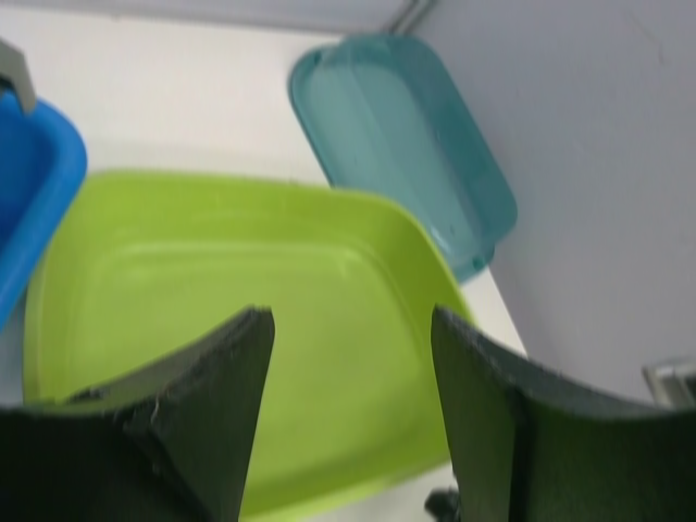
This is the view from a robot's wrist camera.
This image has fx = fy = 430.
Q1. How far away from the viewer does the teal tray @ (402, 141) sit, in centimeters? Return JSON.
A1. {"estimate_cm": 60}

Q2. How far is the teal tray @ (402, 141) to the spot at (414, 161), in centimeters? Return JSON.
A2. {"estimate_cm": 3}

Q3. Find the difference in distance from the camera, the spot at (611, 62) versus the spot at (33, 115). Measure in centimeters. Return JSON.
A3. {"estimate_cm": 24}

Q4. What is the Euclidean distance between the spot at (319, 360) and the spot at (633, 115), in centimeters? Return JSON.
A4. {"estimate_cm": 46}

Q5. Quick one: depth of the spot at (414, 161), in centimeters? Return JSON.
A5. {"estimate_cm": 60}

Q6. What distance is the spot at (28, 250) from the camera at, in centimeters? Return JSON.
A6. {"estimate_cm": 24}

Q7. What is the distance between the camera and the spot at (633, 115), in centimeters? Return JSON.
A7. {"estimate_cm": 49}

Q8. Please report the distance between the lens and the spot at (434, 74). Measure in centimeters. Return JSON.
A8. {"estimate_cm": 63}

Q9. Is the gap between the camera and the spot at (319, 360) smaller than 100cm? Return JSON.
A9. {"estimate": true}

